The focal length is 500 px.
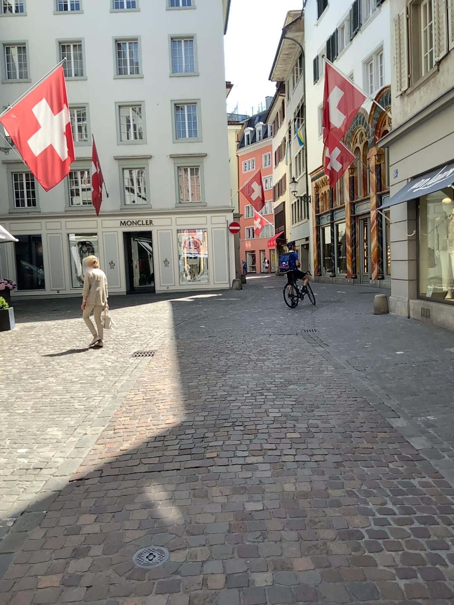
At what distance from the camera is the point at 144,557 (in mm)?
2521

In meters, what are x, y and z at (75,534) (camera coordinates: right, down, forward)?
(-0.84, 1.29, 2.79)

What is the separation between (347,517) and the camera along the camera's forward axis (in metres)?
2.82

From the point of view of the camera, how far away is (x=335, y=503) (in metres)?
2.98

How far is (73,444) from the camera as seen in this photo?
411 centimetres

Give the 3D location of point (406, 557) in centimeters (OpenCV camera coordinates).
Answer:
(87, 125, 245)

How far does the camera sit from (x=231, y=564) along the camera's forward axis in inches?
95.4

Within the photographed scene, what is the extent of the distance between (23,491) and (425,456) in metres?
2.81

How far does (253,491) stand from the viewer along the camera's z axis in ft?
10.3

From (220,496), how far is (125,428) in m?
1.60

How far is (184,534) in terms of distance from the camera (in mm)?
2709

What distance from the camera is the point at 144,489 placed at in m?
3.27

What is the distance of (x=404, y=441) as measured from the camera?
3938 mm

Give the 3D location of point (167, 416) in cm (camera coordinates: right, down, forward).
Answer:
(-56, 108, 471)
